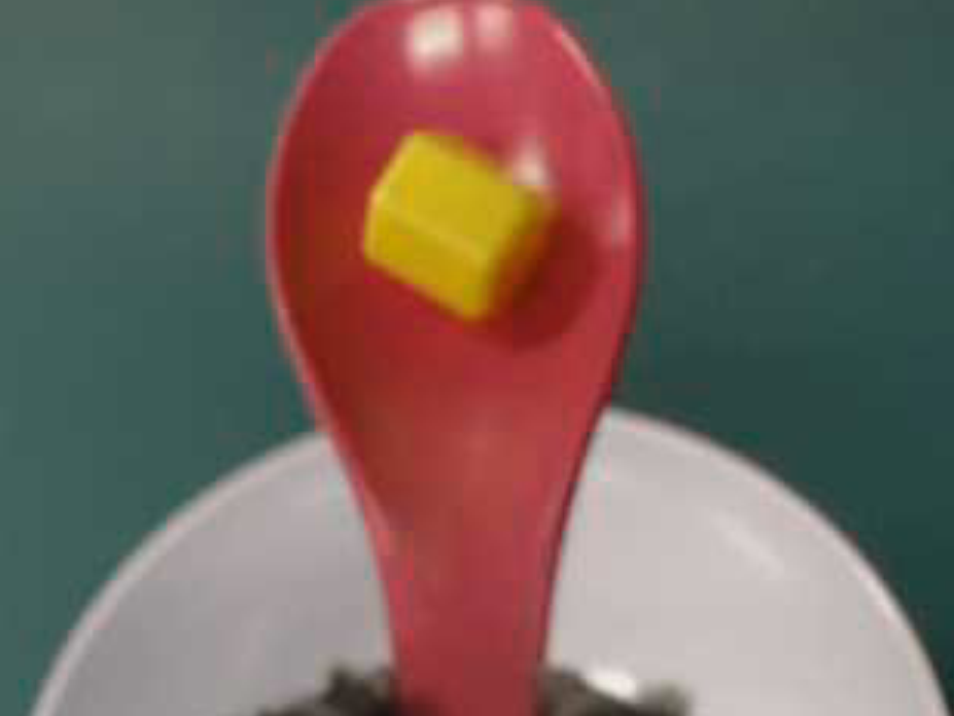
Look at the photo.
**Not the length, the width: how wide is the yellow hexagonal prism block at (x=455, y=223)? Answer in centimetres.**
Approx. 1.5 centimetres

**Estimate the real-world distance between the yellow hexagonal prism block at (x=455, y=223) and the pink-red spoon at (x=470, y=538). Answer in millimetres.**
Approx. 28 millimetres

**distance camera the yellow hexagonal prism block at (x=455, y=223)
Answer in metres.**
Approx. 0.167 metres

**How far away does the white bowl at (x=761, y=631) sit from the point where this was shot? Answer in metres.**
Approx. 0.351 metres

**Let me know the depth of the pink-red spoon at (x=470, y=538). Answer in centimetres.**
Approx. 15.8 centimetres

